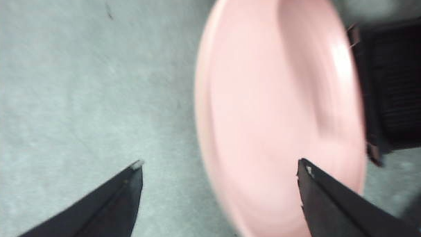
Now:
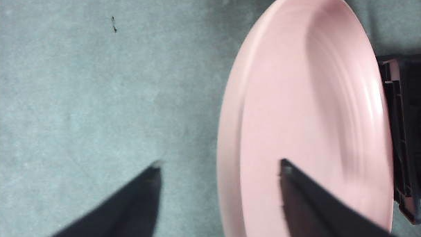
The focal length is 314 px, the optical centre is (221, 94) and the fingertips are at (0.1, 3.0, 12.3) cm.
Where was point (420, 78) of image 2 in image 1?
[384, 45]
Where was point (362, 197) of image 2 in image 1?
[337, 153]
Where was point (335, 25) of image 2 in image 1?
out of view
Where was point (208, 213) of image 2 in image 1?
[201, 179]
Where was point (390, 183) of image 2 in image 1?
[362, 139]
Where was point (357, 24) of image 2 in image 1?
out of view
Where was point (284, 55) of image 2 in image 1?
[258, 24]
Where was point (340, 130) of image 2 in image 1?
[314, 94]
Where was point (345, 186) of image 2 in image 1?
[321, 143]
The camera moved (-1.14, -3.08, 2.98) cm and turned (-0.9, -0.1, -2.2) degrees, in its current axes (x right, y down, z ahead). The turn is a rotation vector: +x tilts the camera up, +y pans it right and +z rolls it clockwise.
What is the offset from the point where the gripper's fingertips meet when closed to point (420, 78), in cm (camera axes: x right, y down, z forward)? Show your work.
Same point in image 1: (384, 45)
Lens distortion: small
Without the rotation = (384, 45) rotated by (0.9, 0.1, 2.2) degrees = (387, 46)
Shift in x = 387 - 420 = -33 px
Pixels from centre = 387 - 221 = 166 px
Depth = (focal length · move right - pixels from centre · move ahead) / shift = (314 · (-1.14) - 166 · 2.98) / (-33) = (-357.96 - 494.68) / (-33) = -852.64 / (-33) = 25.8 cm
Right of the camera = (x - centre x) · depth / focal length = (420 - 221) · 25.8 / 314 = 16.4 cm
Down from the camera = (y - centre y) · depth / focal length = (78 - 94) · 25.8 / 314 = -1.3 cm
From the fingertips = (right, down, depth) - fingertips = (16.4, -1.3, 25.8) - (0.1, 3.0, 12.3) = (16.3, -4.3, 13.5) cm
Between the fingers? no
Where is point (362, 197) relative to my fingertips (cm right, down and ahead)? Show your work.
Same point in image 1: (337, 153)
Lens distortion: small
Without the rotation = (337, 153) rotated by (0.9, 0.1, 2.2) degrees = (335, 152)
Shift in y = 152 - 197 = -45 px
Pixels from centre = 152 - 94 = 58 px
Depth = (focal length · move down - pixels from centre · move ahead) / shift = (314 · (-3.08) - 58 · 2.98) / (-45) = (-967.12 - 172.84) / (-45) = -1139.96 / (-45) = 25.3 cm
Right of the camera = (x - centre x) · depth / focal length = (362 - 221) · 25.3 / 314 = 11.4 cm
Down from the camera = (y - centre y) · depth / focal length = (197 - 94) · 25.3 / 314 = 8.3 cm
From the fingertips = (right, down, depth) - fingertips = (11.4, 8.3, 25.3) - (0.1, 3.0, 12.3) = (11.3, 5.3, 13.0) cm
Between the fingers? no
